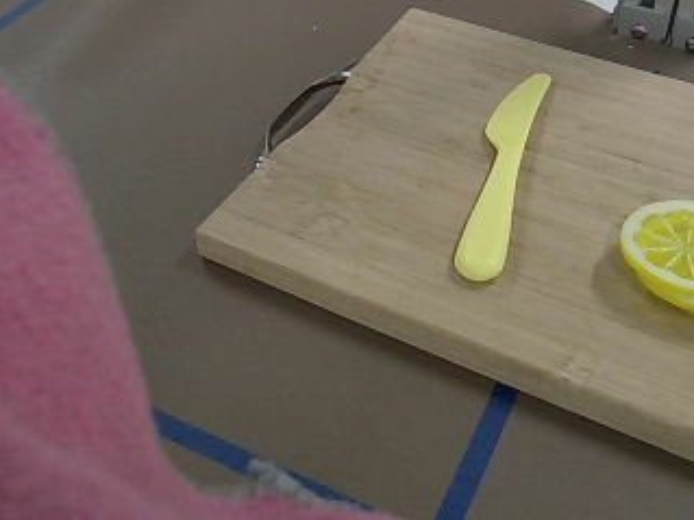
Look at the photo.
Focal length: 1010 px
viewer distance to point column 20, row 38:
63 cm
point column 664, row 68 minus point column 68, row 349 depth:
48 cm
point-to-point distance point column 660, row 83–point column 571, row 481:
26 cm
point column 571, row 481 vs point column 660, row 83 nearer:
Point column 571, row 481
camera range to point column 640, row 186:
50 cm
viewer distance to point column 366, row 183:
50 cm
